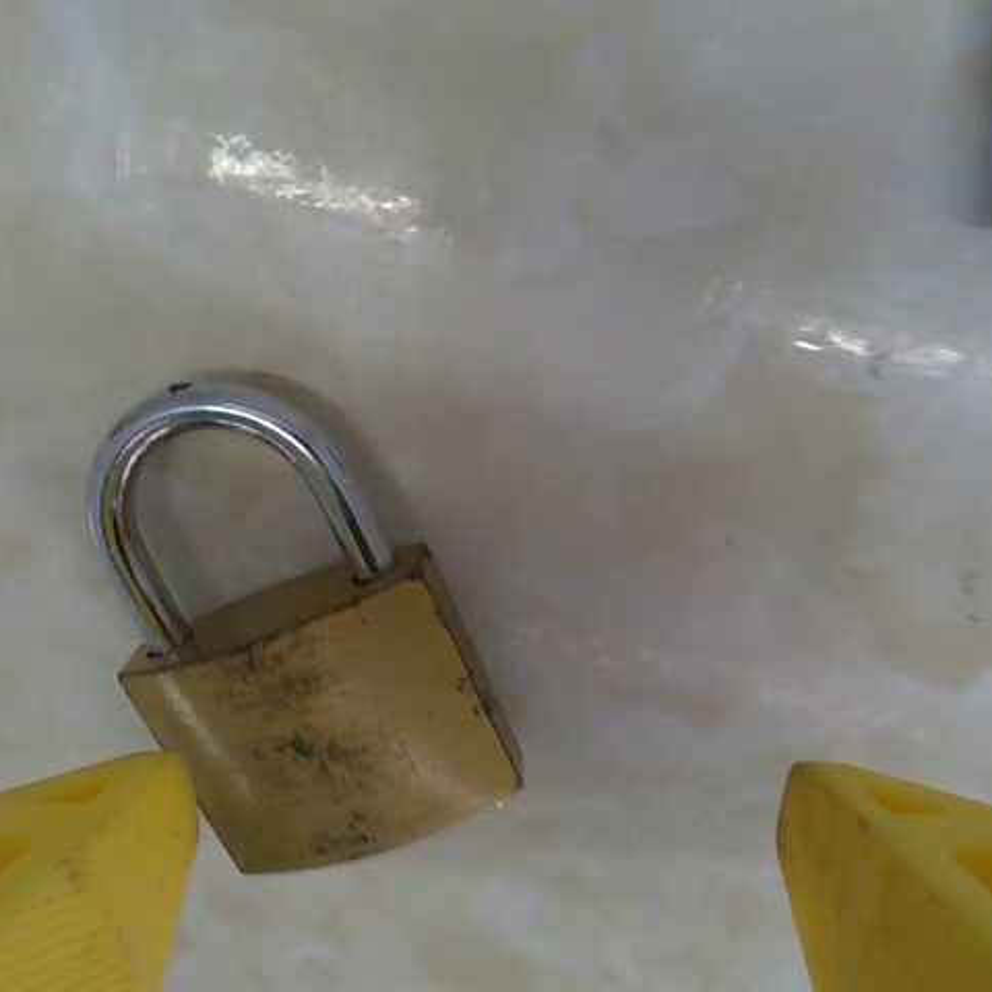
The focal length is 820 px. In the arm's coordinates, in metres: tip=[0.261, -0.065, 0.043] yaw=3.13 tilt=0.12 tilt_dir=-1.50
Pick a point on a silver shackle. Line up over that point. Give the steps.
Silver shackle: pixel (238, 408)
Where the gripper would land: (488, 691)
Gap right in the picture ≈ -0.033 m
Gap up in the picture ≈ 0.040 m
Picture right, in the arm's axes = (cos(yaw), sin(yaw)) = (cos(3.13), sin(3.13)) = (-1.000, 0.012)
Picture up, in the arm's axes = (-sin(yaw), cos(yaw)) = (-0.012, -1.000)
Move = gap right * picture right + gap up * picture up = -0.033 * (-1.000, 0.012) + 0.040 * (-0.012, -1.000) = (0.033, -0.040) m
Goal = tip + move = (0.261, -0.065) + (0.033, -0.040) = (0.294, -0.105) m
Distance to move = sqrt(0.033^2 + (-0.040)^2) = 0.052 m
Lined up before moving (within 0.02 m)? 0.052 >= 0.02, so no
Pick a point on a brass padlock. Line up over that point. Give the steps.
Brass padlock: pixel (325, 703)
Where the gripper would land: (488, 691)
Gap right in the picture ≈ -0.023 m
Gap up in the picture ≈ 0.001 m
Picture right, in the arm's axes = (cos(yaw), sin(yaw)) = (cos(3.13), sin(3.13)) = (-1.000, 0.012)
Picture up, in the arm's axes = (-sin(yaw), cos(yaw)) = (-0.012, -1.000)
Move = gap right * picture right + gap up * picture up = -0.023 * (-1.000, 0.012) + 0.001 * (-0.012, -1.000) = (0.023, -0.001) m
Goal = tip + move = (0.261, -0.065) + (0.023, -0.001) = (0.284, -0.066) m
Distance to move = sqrt(0.023^2 + (-0.001)^2) = 0.023 m
Lined up before moving (within 0.02 m)? 0.023 >= 0.02, so no
